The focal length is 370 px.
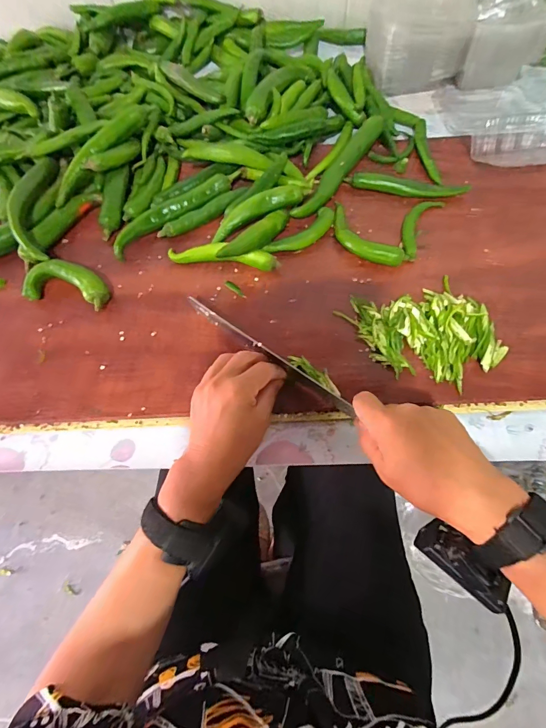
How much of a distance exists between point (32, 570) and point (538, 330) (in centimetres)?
120.7

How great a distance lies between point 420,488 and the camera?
10.98 inches

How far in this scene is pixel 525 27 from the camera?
1.555 ft

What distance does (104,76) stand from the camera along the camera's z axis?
0.570 m

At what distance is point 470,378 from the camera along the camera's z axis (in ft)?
1.259

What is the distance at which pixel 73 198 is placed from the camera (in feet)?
1.529

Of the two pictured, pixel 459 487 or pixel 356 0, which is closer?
pixel 459 487

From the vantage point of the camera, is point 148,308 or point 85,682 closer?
point 85,682

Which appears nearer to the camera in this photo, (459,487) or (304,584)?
(459,487)

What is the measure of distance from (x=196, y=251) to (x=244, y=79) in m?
0.272

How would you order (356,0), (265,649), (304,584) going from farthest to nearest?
(356,0)
(304,584)
(265,649)

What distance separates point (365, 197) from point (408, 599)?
0.515 meters

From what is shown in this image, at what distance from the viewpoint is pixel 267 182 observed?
17.97 inches

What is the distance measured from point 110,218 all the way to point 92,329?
147 mm

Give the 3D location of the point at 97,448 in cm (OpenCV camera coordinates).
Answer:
(-17.9, 8.6, 37.4)

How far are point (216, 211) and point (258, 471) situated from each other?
733 millimetres

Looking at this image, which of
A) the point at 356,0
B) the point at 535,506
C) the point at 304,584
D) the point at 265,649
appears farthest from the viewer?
the point at 356,0

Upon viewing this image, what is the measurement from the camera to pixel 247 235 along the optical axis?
40.2 centimetres

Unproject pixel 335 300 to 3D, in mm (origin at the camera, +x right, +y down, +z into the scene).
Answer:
(73, -74, 429)

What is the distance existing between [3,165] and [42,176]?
0.249 ft

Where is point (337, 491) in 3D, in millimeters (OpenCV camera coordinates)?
(89, 176, 507)

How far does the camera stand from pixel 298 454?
0.371 m

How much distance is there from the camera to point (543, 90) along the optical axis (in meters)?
0.534
